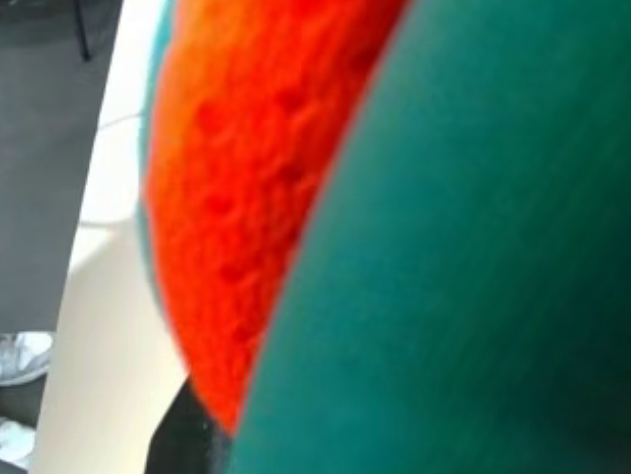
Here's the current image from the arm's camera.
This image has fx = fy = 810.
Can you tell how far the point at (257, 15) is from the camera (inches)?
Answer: The camera is 2.2 inches from the point at (257, 15).
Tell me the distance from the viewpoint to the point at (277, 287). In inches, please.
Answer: Estimated at 2.4 inches.
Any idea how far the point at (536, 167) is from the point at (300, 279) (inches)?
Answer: Around 0.7 inches, point to point.
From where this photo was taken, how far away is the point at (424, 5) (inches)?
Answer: The depth is 2.0 inches.
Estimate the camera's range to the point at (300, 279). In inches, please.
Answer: I'd estimate 2.2 inches.
